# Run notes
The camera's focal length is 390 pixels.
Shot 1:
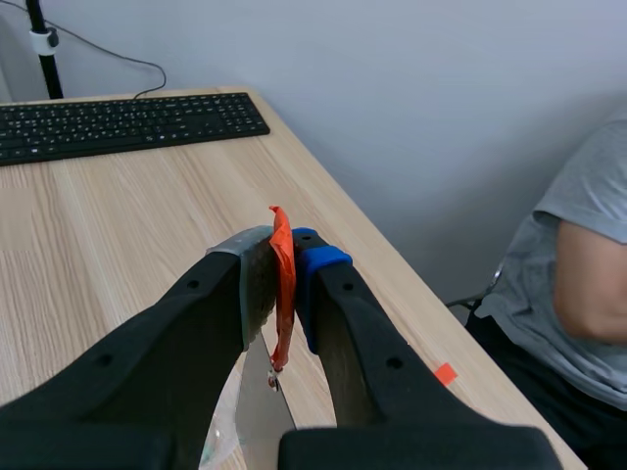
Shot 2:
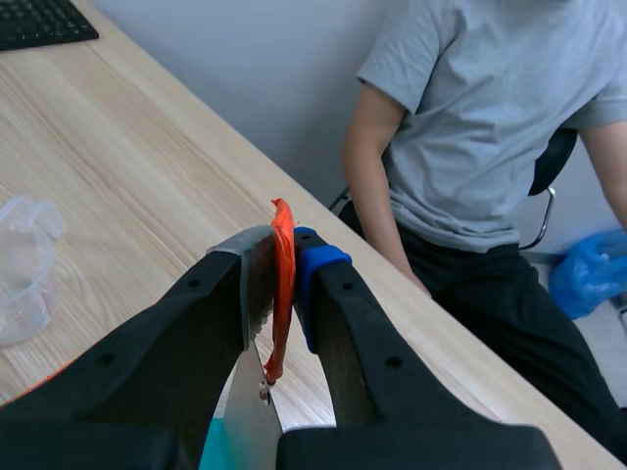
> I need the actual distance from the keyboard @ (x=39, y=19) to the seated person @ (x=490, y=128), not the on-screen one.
794 mm
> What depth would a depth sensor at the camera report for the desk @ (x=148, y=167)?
521 mm
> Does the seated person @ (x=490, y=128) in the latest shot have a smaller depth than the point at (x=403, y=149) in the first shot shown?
Yes
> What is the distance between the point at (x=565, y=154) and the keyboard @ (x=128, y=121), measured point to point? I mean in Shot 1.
834 mm
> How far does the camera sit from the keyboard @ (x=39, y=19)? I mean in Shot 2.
618 mm
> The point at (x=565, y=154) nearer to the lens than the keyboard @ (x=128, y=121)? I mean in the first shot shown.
No
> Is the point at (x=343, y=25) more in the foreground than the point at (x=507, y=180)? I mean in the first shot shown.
Yes
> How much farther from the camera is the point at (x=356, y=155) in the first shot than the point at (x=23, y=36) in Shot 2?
276 mm
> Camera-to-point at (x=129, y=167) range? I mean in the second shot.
512 mm
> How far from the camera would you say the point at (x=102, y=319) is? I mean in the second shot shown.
386 mm
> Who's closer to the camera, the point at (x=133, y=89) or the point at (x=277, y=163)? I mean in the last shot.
The point at (x=133, y=89)
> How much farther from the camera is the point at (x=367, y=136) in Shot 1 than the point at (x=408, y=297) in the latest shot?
313 mm
